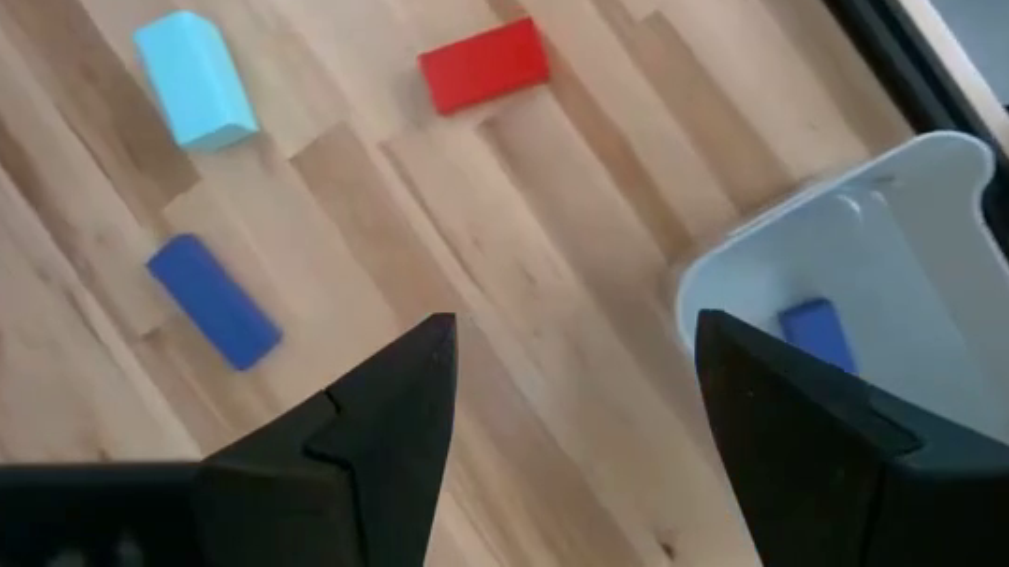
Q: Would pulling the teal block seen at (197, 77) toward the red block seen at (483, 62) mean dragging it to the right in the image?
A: yes
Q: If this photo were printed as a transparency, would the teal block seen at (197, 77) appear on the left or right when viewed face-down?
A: right
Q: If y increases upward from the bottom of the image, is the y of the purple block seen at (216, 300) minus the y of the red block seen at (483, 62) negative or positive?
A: negative
